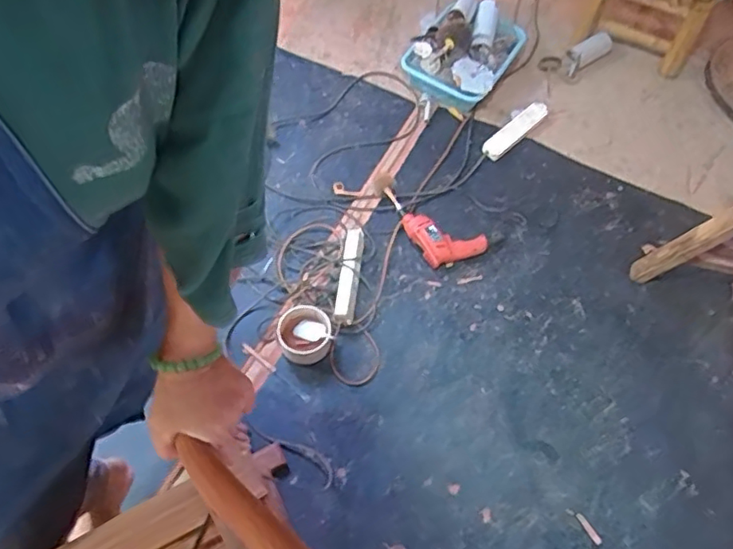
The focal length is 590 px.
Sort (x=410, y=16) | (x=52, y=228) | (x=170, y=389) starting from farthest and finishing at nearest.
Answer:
(x=410, y=16), (x=170, y=389), (x=52, y=228)

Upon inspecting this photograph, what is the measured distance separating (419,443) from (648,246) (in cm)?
78.3

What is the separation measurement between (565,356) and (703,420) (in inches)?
12.76

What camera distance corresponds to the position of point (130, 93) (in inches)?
9.78

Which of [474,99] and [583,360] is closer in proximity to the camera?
[583,360]

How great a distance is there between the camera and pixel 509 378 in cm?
137.7

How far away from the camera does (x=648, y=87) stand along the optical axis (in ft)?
6.094

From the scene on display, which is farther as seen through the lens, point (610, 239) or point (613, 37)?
point (613, 37)

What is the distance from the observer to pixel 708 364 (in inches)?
54.26

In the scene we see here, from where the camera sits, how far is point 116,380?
2.303 ft

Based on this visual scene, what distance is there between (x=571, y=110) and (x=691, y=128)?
0.357m

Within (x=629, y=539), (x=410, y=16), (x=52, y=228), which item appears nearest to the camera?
(x=52, y=228)

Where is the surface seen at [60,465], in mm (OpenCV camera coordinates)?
(-362, 226, 699)

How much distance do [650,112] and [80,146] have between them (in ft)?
6.238

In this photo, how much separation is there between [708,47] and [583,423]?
1372 mm

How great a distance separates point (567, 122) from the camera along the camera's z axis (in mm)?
1771

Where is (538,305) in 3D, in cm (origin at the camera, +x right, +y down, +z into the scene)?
(43.1, 7.7, 146.7)

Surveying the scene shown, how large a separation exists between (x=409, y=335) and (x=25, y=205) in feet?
3.945

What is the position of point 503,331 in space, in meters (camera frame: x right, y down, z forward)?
(0.333, 0.139, 1.432)

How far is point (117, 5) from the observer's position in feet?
0.711

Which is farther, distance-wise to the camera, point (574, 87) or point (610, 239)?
point (574, 87)

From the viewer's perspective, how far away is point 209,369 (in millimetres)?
598

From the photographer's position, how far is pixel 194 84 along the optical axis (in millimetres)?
276
